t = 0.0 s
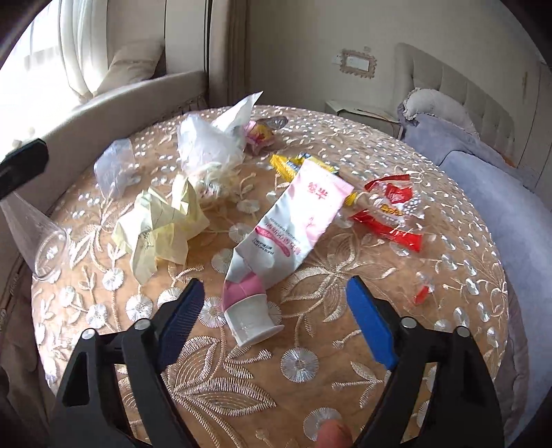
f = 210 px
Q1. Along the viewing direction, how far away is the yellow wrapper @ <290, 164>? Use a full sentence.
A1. Looking through the camera, the yellow wrapper @ <290, 164> is about 8.9in away.

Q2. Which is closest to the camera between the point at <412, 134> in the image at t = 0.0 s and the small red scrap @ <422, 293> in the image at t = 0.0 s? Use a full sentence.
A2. Looking at the point at <412, 134> in the image at t = 0.0 s and the small red scrap @ <422, 293> in the image at t = 0.0 s, the camera sits closer to the small red scrap @ <422, 293> in the image at t = 0.0 s.

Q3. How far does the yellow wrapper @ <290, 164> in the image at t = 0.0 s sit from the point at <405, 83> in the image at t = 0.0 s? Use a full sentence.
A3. The distance separating the point at <405, 83> in the image at t = 0.0 s and the yellow wrapper @ <290, 164> in the image at t = 0.0 s is roughly 60.1in.

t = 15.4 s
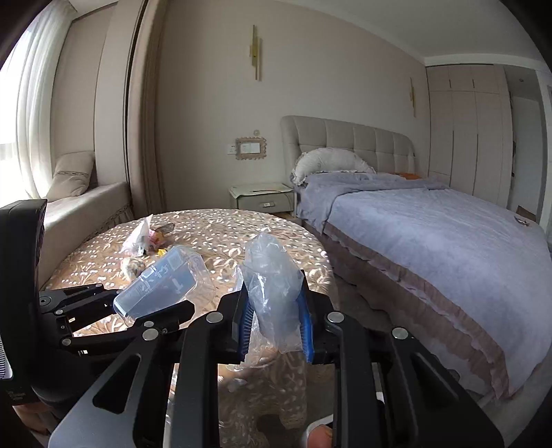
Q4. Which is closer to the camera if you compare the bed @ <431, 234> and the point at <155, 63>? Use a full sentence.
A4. Comparing the bed @ <431, 234> and the point at <155, 63>, the smaller distance from the camera belongs to the bed @ <431, 234>.

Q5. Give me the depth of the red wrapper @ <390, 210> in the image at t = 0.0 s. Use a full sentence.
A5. The z-distance from the camera to the red wrapper @ <390, 210> in the image at t = 0.0 s is 7.0in.

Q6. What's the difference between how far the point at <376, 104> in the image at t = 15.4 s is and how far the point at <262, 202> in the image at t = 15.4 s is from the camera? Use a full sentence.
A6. Relative to the camera, the point at <376, 104> in the image at t = 15.4 s is deeper than the point at <262, 202> in the image at t = 15.4 s by 17.0in.

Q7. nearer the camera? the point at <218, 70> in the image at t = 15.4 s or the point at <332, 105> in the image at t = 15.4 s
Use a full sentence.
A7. Between the point at <218, 70> in the image at t = 15.4 s and the point at <332, 105> in the image at t = 15.4 s, the one more in the foreground is the point at <218, 70> in the image at t = 15.4 s.

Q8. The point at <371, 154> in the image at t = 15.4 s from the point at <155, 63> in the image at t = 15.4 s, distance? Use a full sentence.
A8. The distance separating the point at <371, 154> in the image at t = 15.4 s and the point at <155, 63> in the image at t = 15.4 s is roughly 87.9in.

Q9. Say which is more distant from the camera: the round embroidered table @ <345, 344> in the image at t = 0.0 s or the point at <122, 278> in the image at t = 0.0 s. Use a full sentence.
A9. Between the round embroidered table @ <345, 344> in the image at t = 0.0 s and the point at <122, 278> in the image at t = 0.0 s, the one lying at greater depth is the point at <122, 278> in the image at t = 0.0 s.

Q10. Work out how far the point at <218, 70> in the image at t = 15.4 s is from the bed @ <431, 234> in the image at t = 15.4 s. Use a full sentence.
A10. From the point at <218, 70> in the image at t = 15.4 s to the bed @ <431, 234> in the image at t = 15.4 s it is 74.6in.

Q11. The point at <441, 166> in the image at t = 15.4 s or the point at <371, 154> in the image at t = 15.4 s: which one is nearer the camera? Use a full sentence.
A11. Between the point at <441, 166> in the image at t = 15.4 s and the point at <371, 154> in the image at t = 15.4 s, the one that comes first in depth is the point at <371, 154> in the image at t = 15.4 s.

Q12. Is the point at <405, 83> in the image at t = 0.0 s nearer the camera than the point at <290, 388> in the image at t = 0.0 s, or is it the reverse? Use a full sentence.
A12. Comparing the point at <405, 83> in the image at t = 0.0 s with the point at <290, 388> in the image at t = 0.0 s, the nearer to the camera is the point at <290, 388> in the image at t = 0.0 s.

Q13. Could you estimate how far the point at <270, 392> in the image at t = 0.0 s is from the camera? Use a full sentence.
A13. The image puts the point at <270, 392> in the image at t = 0.0 s at a depth of 3.9in.

